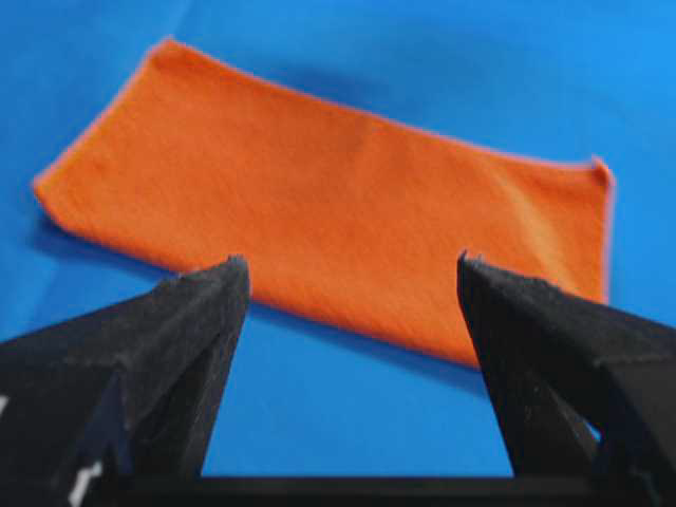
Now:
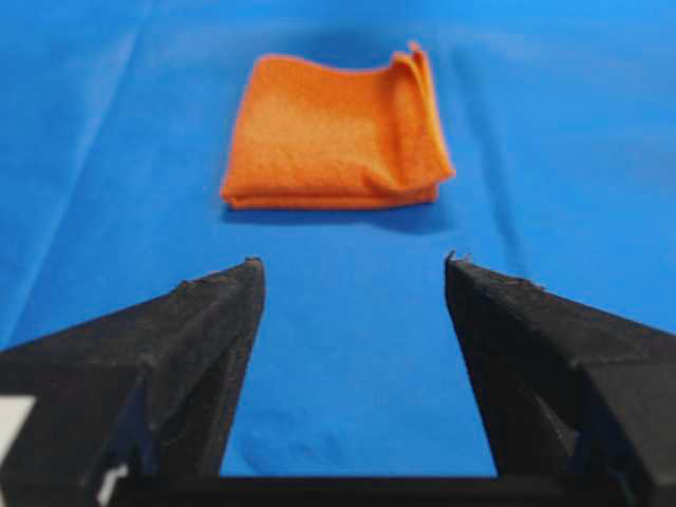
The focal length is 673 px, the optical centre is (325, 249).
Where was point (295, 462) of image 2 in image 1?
out of view
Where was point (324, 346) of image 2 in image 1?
out of view
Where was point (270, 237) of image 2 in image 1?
[313, 372]
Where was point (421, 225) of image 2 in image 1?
hidden
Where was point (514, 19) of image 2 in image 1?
[661, 90]
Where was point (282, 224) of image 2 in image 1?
[331, 354]
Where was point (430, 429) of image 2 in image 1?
out of view
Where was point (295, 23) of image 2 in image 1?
[393, 32]
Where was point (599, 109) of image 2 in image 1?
out of view
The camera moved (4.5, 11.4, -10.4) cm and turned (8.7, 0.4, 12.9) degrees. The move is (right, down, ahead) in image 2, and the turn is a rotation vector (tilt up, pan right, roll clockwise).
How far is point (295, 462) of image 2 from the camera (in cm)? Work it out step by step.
In image 1: out of view, so can't triangulate
Depth ≈ 31.3 cm
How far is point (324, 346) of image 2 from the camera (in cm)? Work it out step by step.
In image 1: out of view, so can't triangulate
Depth ≈ 35.7 cm
